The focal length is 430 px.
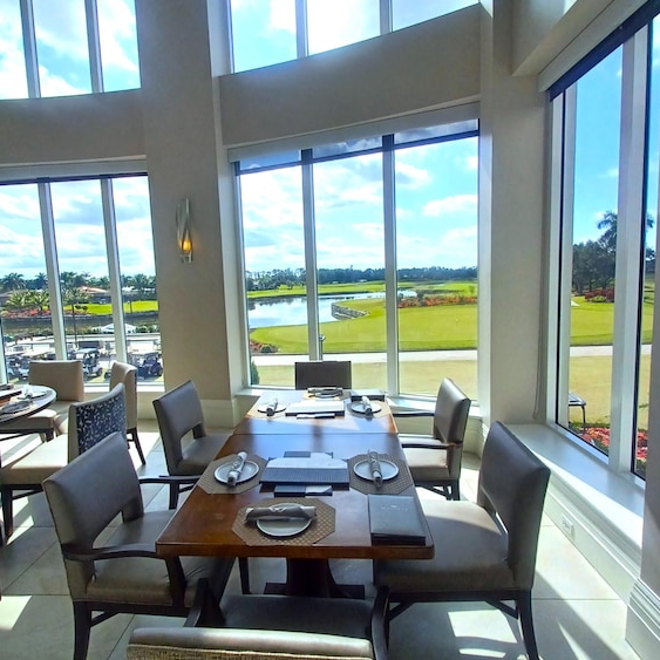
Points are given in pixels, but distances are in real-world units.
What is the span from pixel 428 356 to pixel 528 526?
8.64 ft

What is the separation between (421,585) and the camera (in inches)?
64.3

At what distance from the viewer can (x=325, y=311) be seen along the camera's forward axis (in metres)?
4.53

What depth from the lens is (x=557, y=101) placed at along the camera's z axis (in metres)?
3.13

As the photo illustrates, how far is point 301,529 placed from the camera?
144 centimetres

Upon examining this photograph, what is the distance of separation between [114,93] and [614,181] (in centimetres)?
484

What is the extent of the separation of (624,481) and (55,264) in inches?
232

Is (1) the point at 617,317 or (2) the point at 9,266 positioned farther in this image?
(2) the point at 9,266

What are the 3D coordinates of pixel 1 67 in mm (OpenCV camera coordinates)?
(-3898, -3115, 4917)

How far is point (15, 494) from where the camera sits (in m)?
3.34

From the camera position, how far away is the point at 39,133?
186 inches

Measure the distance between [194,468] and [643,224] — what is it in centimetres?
295

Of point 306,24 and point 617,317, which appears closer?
point 617,317

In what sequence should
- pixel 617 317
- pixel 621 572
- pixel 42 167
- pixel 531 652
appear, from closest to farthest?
pixel 531 652 → pixel 621 572 → pixel 617 317 → pixel 42 167

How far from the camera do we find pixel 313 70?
3.99 meters

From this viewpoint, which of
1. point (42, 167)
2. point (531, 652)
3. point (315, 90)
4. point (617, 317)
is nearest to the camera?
point (531, 652)

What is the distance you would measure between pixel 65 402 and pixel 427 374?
11.5 feet

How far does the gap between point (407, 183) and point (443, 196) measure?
1.20ft

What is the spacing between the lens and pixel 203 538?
141 cm

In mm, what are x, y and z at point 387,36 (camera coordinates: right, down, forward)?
(485, -2495, 3641)

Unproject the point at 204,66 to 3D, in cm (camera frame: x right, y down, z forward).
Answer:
(-125, -262, 419)

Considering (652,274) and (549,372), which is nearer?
(652,274)

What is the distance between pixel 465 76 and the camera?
11.1ft
